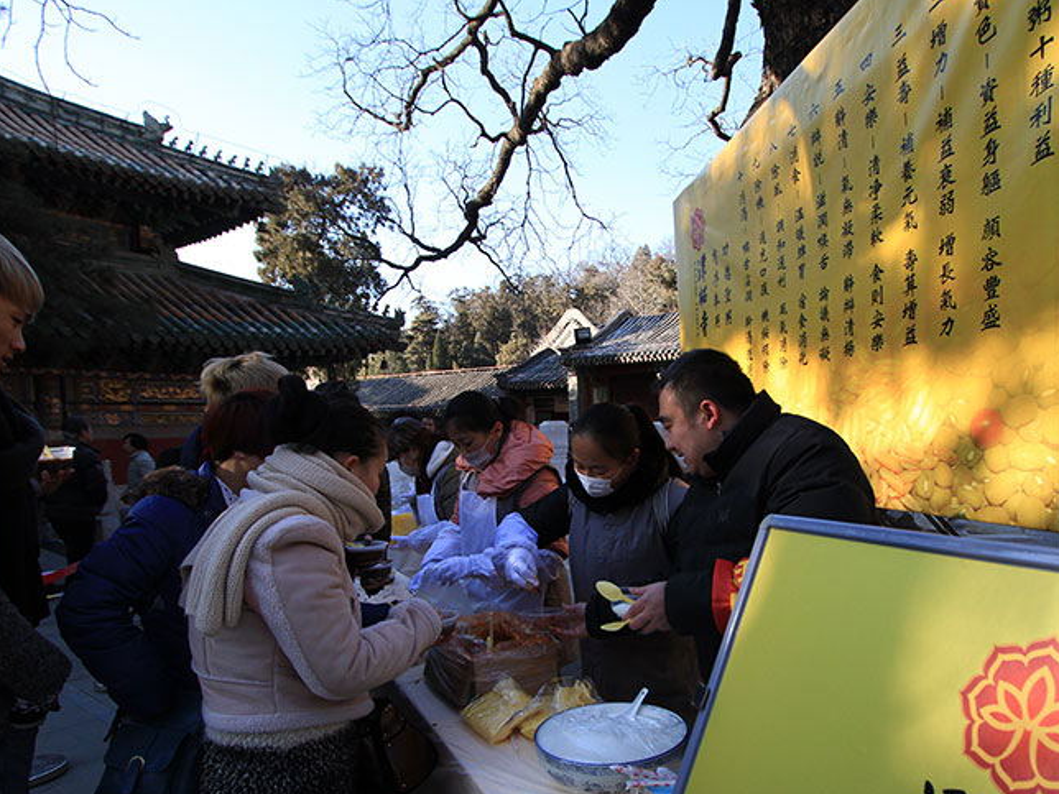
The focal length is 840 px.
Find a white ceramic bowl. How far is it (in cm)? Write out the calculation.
Position in the image: (607, 745)
Endpoints: (538, 755), (686, 732)
Apparent size = √((686 − 538)² + (755 − 732)²) = 150 px
Real size ≈ 29.0 cm
Distance from the camera = focal length × real size ÷ apparent size = 840 × 29.0 ÷ 150 = 162.4 cm
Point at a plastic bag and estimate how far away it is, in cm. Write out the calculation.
Position in the image: (500, 651)
Endpoints: (425, 674), (581, 628)
Apparent size = √((581 − 425)² + (674 − 628)²) = 163 px
Real size ≈ 40.4 cm
Distance from the camera = focal length × real size ÷ apparent size = 840 × 40.4 ÷ 163 = 208.2 cm
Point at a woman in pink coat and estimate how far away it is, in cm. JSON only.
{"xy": [296, 683], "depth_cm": 160.6}
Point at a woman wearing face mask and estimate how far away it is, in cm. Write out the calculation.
Position in the image: (612, 551)
Endpoints: (589, 410), (648, 699)
Apparent size = √((648 − 589)² + (699 − 410)²) = 295 px
Real size ≈ 81.4 cm
Distance from the camera = focal length × real size ÷ apparent size = 840 × 81.4 ÷ 295 = 231.8 cm
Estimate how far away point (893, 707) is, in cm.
98.9
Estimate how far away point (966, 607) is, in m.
0.965
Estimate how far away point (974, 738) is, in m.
0.918
